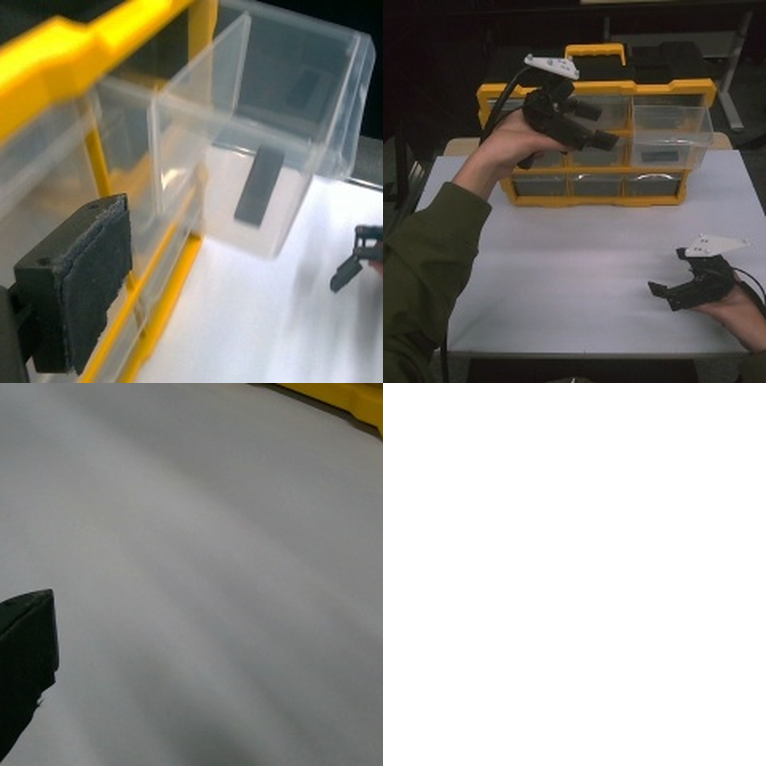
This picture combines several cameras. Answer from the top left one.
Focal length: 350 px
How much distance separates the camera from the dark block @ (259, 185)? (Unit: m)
0.154
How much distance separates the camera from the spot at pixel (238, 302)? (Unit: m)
0.389
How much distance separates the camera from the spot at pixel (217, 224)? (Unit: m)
0.181
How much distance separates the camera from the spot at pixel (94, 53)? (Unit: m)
0.135
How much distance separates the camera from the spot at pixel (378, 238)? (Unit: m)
0.336
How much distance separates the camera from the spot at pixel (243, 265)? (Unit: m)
0.420
